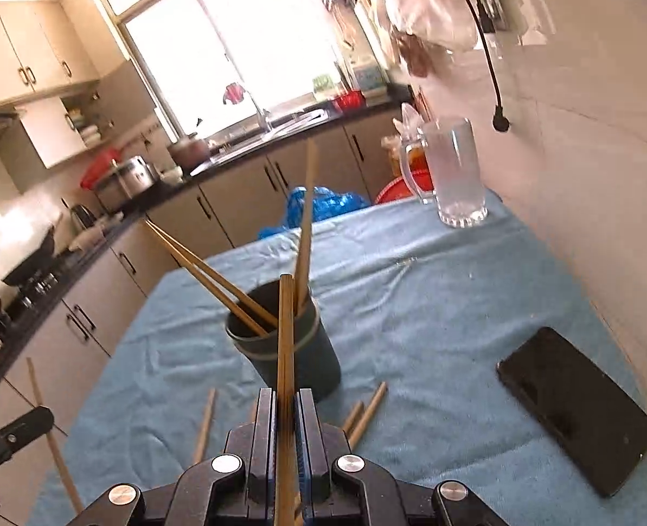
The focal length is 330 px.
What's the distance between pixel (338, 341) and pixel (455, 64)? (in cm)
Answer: Approximately 77.5 centimeters.
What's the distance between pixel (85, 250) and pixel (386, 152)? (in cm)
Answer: Approximately 141.9 centimeters.
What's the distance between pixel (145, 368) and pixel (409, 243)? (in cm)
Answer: Approximately 43.7 centimeters.
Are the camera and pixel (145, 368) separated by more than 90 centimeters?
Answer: No.
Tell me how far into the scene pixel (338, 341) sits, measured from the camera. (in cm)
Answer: Approximately 36.3 centimeters.
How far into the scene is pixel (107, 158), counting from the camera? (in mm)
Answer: Approximately 1652 millimeters.
